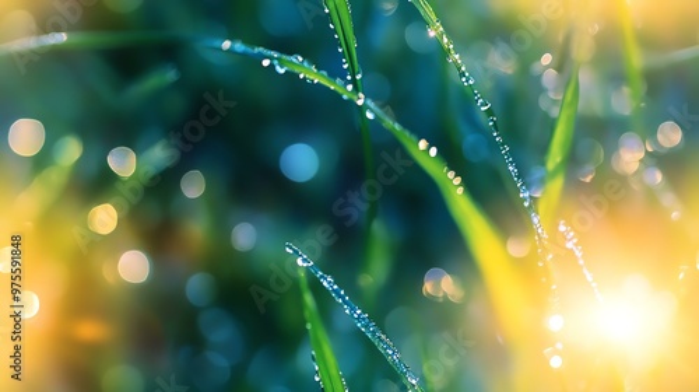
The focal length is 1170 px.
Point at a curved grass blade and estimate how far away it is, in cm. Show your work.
Pixel: (559, 149)
Endpoints: (544, 226), (576, 63)
Size in the image = √((576 - 544)² + (226 - 63)²) = 166 px
True size ≈ 4.0 cm
Depth = focal length · true size / size in the image = 1170 · 4.0 / 166 = 28.2 cm
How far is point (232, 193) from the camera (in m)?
0.309
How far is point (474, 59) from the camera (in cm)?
33.0
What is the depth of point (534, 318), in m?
0.282
